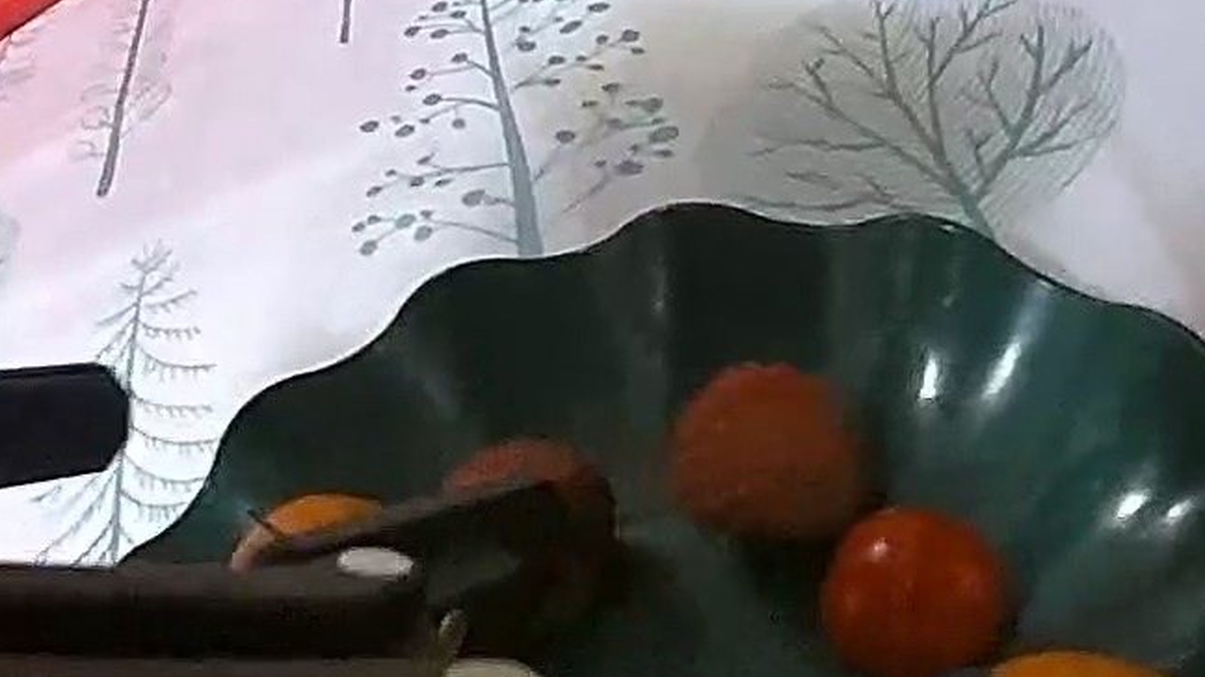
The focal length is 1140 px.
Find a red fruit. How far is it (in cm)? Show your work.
Location: (919, 588)
Edge pixels: (830, 569), (1003, 627)
Apparent span = sqrt((1003 - 830)^2 + (627 - 569)^2) = 182 px
True span ≈ 2.7 cm
Depth = focal length * true span / apparent span = 1140 * 2.7 / 182 = 16.9 cm
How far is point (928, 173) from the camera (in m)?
0.237
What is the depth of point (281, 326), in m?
0.258
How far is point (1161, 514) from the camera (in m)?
0.168
